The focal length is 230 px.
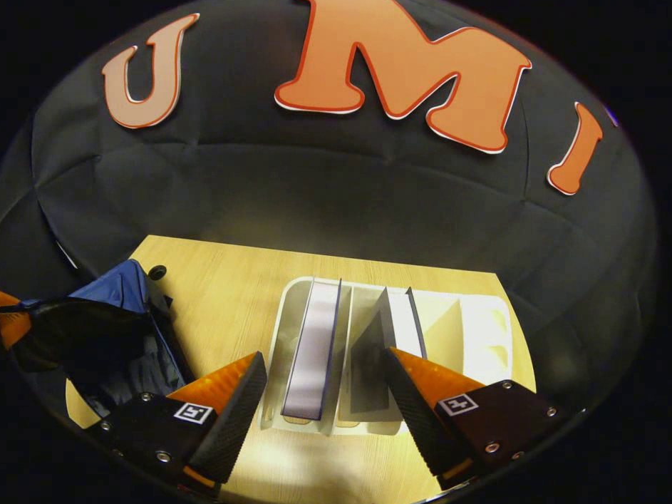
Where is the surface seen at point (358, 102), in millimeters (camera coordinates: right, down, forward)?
(35, -224, 242)

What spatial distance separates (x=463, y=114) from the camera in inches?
8.94

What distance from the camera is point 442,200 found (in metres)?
0.39

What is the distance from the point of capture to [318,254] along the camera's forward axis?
0.57m

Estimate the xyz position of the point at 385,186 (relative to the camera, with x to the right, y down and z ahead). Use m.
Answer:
(0.086, -0.127, 0.374)

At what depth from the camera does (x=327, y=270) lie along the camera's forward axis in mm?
538

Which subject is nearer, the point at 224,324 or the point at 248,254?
the point at 224,324

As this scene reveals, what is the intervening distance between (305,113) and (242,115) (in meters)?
0.09

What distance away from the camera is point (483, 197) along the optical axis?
0.35 m

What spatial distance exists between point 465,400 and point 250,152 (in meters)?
0.41

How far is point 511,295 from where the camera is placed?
24.90 inches

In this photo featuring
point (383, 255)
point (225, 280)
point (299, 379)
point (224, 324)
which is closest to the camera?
point (299, 379)

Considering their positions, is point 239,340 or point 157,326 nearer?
point 157,326

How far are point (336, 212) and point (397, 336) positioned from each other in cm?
31.1

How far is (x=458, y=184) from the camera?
0.34 metres

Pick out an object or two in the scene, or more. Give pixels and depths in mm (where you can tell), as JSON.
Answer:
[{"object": "darker book", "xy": [371, 351]}, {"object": "schoolbag", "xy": [107, 330]}, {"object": "pale-spined book", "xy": [314, 344], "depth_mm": 183}]

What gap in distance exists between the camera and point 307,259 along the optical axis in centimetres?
55.4

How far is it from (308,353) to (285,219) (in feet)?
1.15
